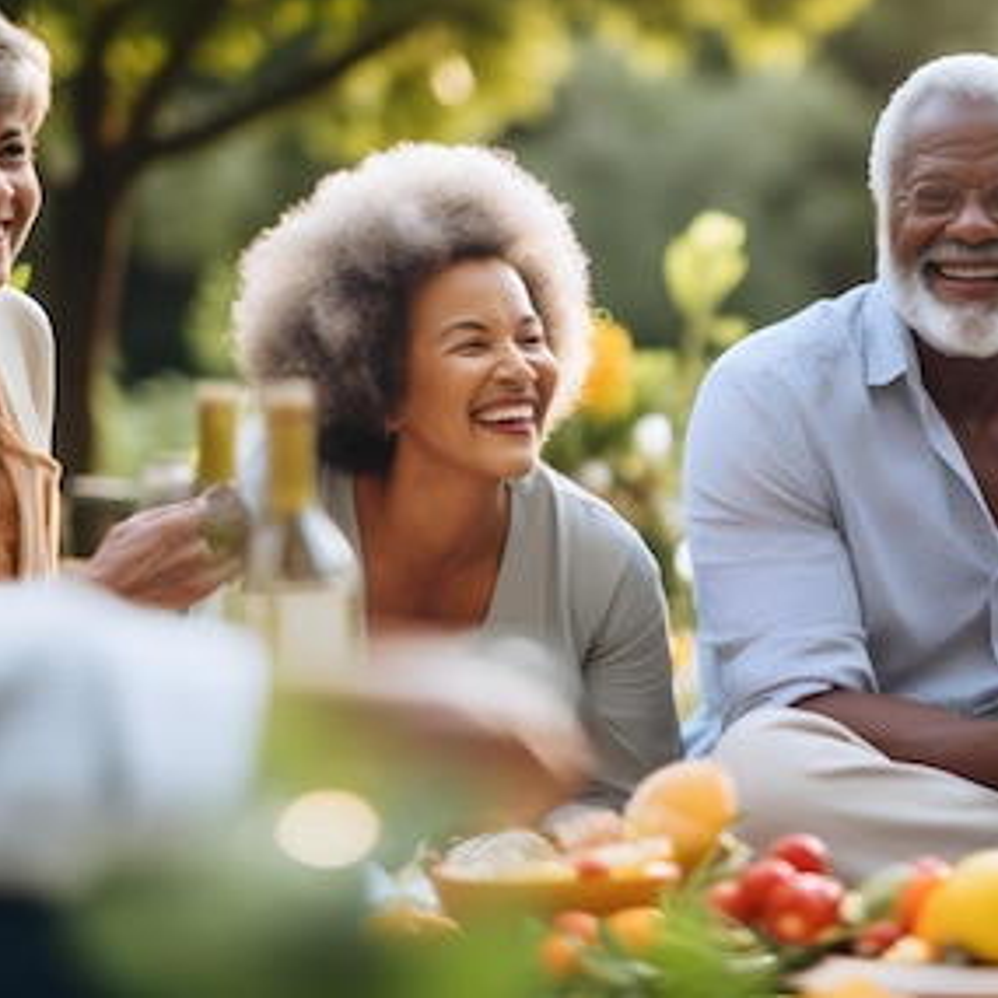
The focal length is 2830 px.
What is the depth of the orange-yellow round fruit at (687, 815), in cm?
371.7
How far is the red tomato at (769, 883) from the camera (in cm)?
335.0
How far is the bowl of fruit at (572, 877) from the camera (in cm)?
361.4
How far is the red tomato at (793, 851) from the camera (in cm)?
354.6
